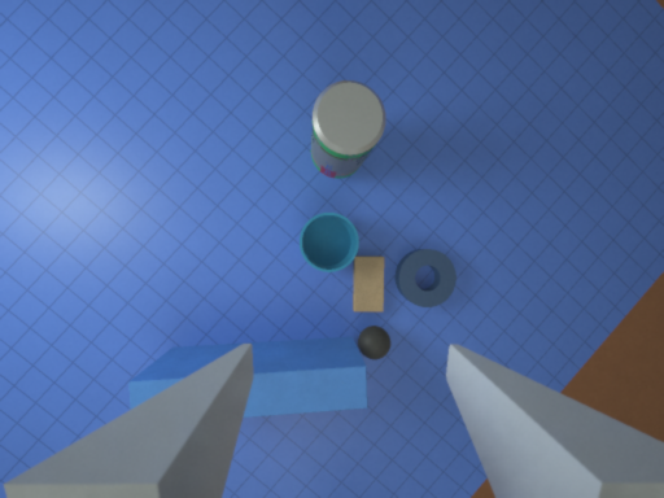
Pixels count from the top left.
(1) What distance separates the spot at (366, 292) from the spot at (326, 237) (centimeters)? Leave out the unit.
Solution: 8.3
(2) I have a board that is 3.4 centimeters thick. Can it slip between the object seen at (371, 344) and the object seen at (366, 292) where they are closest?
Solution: No
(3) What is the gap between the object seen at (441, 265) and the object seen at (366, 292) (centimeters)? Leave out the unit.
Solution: 1.7
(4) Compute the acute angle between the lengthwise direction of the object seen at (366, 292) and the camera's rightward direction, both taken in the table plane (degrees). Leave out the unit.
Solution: 89
